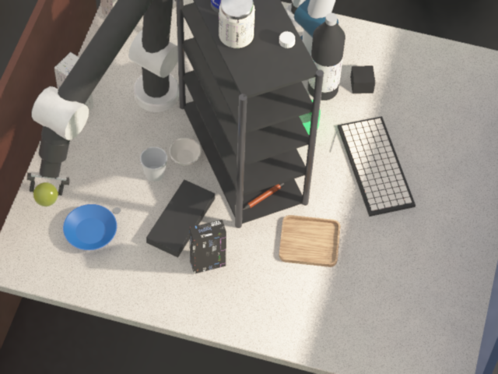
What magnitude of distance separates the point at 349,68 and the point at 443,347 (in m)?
0.902

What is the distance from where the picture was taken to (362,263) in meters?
3.508

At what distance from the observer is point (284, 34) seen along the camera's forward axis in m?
3.163

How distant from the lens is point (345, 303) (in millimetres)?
3444

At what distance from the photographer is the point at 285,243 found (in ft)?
11.587

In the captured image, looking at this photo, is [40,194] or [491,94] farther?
[491,94]

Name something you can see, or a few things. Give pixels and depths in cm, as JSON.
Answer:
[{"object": "plate", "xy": [89, 227], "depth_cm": 354.3}, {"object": "bottle", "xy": [327, 56], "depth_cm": 362.1}]

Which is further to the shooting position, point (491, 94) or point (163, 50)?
point (491, 94)

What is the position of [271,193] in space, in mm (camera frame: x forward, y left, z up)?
(3595, -59, -18)

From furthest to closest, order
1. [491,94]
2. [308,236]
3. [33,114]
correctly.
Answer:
[491,94], [308,236], [33,114]

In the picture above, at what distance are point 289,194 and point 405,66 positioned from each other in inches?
22.14

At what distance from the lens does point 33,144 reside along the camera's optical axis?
395.2 centimetres

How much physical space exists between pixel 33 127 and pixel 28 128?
0.139 ft

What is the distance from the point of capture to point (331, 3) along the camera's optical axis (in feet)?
12.025

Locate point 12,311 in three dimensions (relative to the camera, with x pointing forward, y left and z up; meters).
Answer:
(4.151, 0.732, -0.384)

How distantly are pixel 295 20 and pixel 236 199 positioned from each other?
611mm

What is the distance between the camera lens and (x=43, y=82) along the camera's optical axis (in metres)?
3.894

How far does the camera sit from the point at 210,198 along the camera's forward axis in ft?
11.713
